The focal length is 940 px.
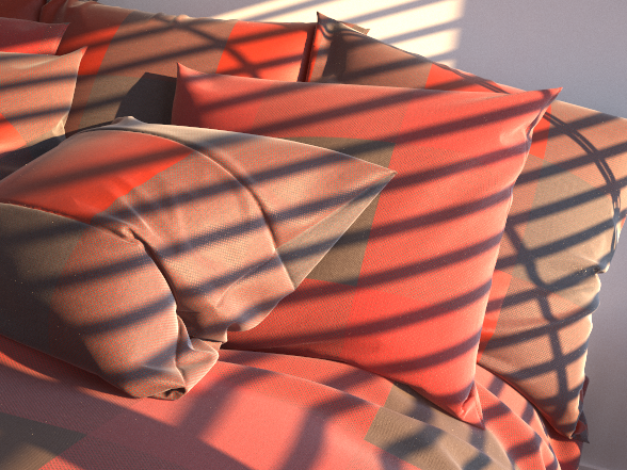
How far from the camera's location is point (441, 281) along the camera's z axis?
58.8 inches

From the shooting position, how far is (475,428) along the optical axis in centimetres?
149

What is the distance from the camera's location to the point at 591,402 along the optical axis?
2.24 metres

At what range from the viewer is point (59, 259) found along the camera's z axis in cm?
129

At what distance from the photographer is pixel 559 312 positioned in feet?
5.71

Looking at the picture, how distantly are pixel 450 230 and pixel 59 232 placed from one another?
61cm

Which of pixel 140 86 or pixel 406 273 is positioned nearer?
pixel 406 273

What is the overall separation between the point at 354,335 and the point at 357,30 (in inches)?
34.9

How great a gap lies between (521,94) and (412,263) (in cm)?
39

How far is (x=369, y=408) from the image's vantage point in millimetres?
1336

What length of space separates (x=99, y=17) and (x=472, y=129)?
95 centimetres

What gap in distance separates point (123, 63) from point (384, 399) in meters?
0.98

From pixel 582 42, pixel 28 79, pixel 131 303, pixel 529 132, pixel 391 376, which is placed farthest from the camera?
pixel 582 42

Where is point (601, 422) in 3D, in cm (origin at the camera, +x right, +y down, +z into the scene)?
(67, 44, 224)

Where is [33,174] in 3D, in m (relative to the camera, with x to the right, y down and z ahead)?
(-0.44, -0.10, 1.47)

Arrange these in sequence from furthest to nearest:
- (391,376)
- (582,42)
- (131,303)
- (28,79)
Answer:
(582,42) → (28,79) → (391,376) → (131,303)

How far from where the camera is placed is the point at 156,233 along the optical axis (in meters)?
1.33

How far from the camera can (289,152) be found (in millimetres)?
1496

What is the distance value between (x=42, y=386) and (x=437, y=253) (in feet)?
2.11

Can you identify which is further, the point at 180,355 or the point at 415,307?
the point at 415,307

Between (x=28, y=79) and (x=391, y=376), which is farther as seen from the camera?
(x=28, y=79)

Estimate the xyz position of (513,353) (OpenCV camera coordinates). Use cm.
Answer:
(36, 21, 170)

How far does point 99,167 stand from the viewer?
55.8 inches
